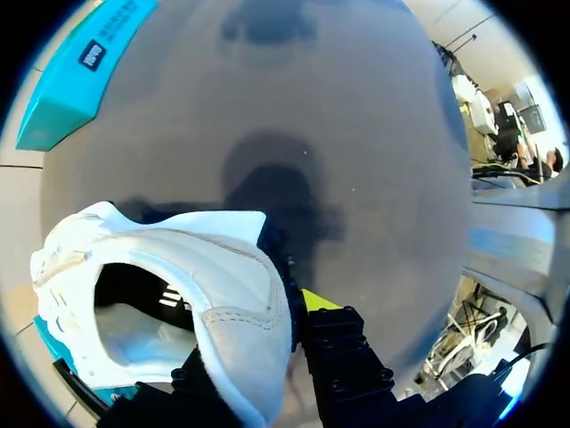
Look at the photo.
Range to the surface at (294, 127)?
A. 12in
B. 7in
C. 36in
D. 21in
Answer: B.
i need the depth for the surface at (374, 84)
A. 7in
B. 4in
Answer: A.
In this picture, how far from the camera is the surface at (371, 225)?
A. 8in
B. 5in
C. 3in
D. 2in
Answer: A.
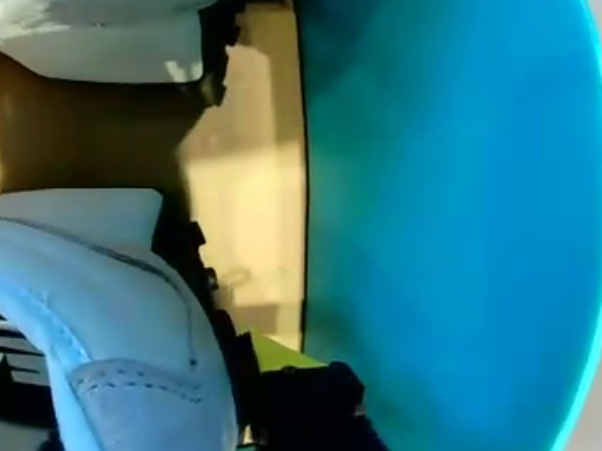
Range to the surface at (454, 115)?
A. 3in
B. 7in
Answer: A.
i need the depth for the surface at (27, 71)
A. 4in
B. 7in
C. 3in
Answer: A.
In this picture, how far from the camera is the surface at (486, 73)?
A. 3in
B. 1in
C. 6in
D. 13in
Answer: A.
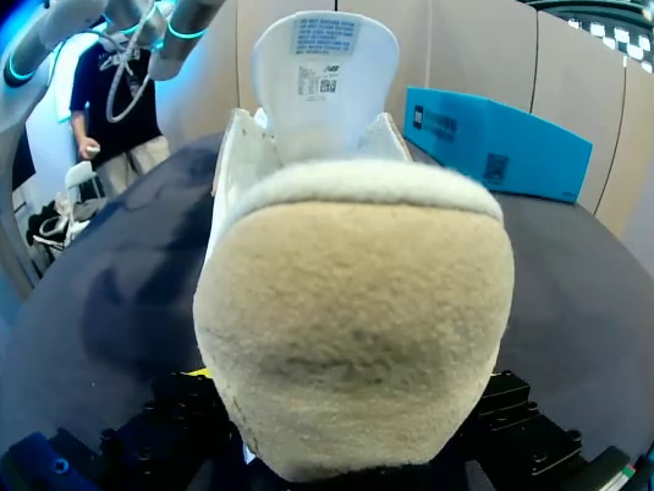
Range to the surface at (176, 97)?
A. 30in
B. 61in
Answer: B.
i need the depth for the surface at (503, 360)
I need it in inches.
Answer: 5in
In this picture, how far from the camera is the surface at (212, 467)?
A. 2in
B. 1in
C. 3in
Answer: C.
